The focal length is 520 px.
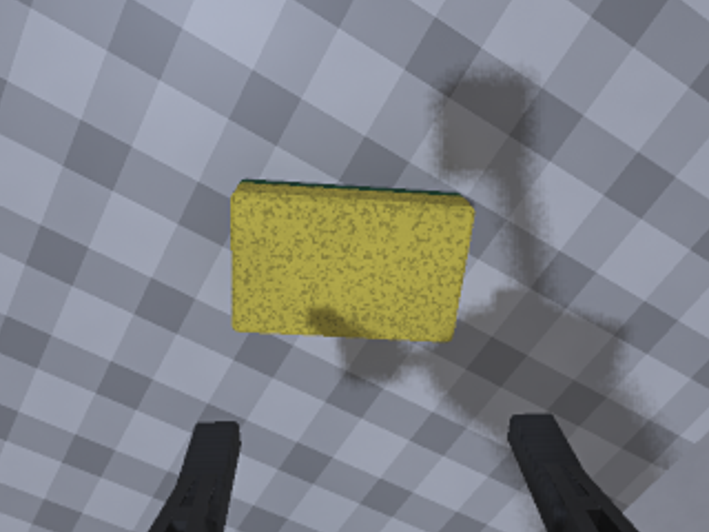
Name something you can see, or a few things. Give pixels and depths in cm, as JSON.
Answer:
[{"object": "sponge", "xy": [346, 260], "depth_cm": 22.0}]

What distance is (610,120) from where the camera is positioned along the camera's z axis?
0.226 meters

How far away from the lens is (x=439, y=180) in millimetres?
233

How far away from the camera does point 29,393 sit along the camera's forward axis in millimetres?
268

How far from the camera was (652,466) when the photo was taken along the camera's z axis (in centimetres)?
30.8

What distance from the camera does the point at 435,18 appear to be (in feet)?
0.675

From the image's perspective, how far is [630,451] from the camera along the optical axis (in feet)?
0.991
